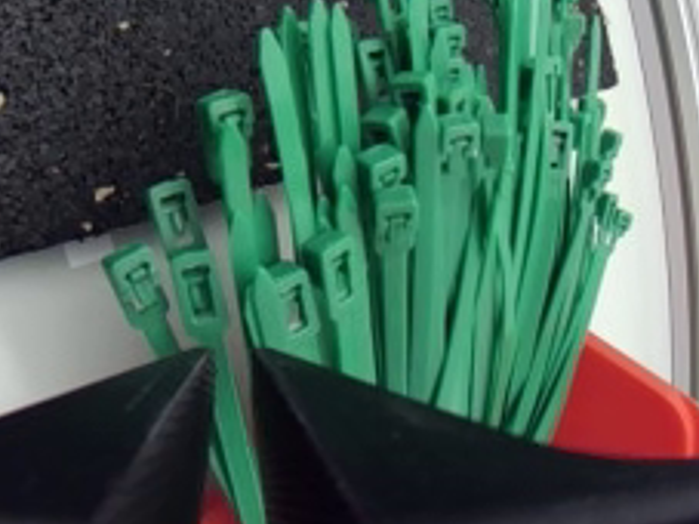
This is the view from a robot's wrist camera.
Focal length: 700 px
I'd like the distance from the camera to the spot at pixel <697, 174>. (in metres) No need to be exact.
0.44 m.
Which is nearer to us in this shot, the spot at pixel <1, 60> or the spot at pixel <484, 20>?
The spot at pixel <1, 60>.
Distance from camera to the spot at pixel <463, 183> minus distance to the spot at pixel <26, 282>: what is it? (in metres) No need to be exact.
-0.03 m.
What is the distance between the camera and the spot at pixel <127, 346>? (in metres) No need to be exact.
0.20 m.
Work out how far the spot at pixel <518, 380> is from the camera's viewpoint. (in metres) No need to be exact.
0.20 m.
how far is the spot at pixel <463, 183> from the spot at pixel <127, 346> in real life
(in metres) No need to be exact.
0.11 m.
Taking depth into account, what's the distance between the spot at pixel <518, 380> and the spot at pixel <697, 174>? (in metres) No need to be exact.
0.32 m.
